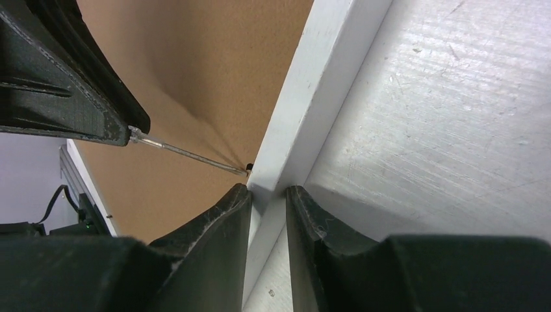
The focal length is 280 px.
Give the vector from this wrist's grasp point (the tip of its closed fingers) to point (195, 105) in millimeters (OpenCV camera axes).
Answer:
(-50, -52, 44)

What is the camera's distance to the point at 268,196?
141 mm

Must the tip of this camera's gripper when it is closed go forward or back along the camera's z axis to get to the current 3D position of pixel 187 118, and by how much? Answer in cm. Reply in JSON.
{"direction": "forward", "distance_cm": 5.4}

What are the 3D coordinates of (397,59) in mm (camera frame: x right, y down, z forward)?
(51, -39, 115)

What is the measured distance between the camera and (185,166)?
21.9 centimetres

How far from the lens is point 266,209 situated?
0.474ft

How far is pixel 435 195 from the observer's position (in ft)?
0.364

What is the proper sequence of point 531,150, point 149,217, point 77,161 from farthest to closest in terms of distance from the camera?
1. point 77,161
2. point 149,217
3. point 531,150

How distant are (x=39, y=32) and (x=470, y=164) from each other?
0.651 feet

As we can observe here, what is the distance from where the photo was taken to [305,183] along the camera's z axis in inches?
6.16

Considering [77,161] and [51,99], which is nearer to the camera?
[51,99]

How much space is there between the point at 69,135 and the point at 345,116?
146 millimetres

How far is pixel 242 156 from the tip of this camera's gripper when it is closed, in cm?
2.9

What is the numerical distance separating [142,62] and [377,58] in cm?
20.8

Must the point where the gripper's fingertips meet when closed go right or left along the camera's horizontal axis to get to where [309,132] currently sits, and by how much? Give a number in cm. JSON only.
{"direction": "right", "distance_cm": 2.0}

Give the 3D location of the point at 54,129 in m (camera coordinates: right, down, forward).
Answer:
(-0.117, -0.014, 0.149)

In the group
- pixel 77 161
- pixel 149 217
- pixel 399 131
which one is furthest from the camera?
pixel 77 161

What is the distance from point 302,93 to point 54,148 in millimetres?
747

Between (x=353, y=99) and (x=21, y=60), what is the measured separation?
0.164 meters

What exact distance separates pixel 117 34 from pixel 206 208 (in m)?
0.207

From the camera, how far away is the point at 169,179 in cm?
24.3

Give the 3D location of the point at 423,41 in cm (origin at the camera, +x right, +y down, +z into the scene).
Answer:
(5.8, -4.4, 10.8)

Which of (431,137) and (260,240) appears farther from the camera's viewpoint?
(260,240)

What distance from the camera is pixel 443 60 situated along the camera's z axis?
4.08 inches

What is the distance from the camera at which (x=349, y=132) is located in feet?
0.441

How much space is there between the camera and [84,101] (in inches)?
5.76

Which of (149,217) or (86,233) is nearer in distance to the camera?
(149,217)
